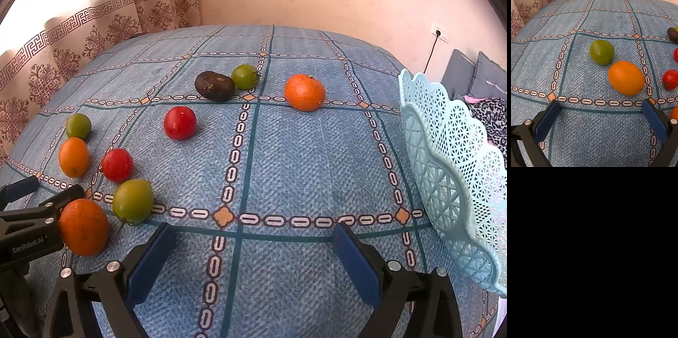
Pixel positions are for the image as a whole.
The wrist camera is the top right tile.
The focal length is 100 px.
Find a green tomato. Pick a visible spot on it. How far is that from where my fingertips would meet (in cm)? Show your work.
Where the fingertips would meet: pixel (600, 97), depth ~ 13.1 cm
Green tomato: pixel (601, 52), depth ~ 12.3 cm
Ahead = object depth - fingertip depth = 12.3 - 13.1 = -0.8 cm
Right of the fingertips ~ 0.2 cm
Down from the fingertips ~ -5.9 cm
Straight-line distance = sqrt(ahead**2 + right**2 + down**2) = sqrt((-0.8)**2 + 0.2**2 + (-5.9)**2) = 6.0 cm
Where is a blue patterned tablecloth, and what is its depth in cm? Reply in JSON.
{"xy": [585, 68], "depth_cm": 14.0}
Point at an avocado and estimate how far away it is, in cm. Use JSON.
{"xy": [674, 35], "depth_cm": 15.3}
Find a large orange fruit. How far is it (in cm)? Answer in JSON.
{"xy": [626, 77], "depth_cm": 10.0}
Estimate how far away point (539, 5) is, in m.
0.34
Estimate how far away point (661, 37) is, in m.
0.18
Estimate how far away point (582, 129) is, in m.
0.10
